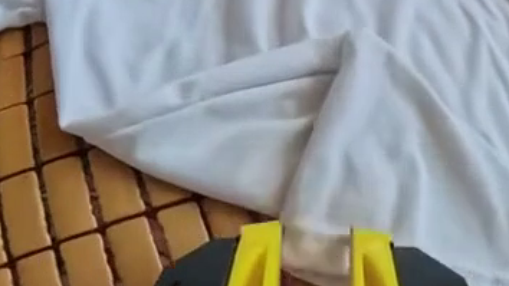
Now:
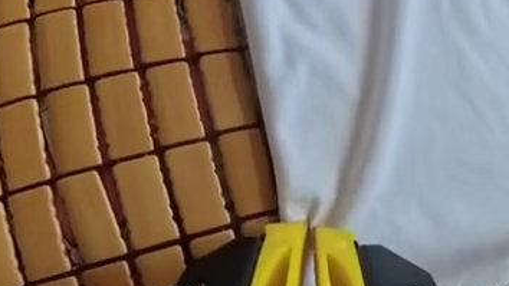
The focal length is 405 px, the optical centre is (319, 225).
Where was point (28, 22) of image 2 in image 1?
out of view
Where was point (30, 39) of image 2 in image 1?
out of view
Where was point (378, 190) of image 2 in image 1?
out of view
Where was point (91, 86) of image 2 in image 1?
out of view
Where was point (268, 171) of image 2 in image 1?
out of view
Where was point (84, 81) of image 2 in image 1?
out of view
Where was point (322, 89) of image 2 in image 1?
out of view
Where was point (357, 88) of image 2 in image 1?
out of view
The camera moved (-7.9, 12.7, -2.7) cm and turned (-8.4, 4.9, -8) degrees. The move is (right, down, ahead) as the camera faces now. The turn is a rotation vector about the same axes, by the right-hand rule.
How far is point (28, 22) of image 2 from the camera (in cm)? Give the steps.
Match in image 1: out of view, so can't triangulate
Depth ≈ 14.8 cm
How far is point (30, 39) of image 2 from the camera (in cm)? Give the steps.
Match in image 1: out of view, so can't triangulate
Depth ≈ 14.9 cm
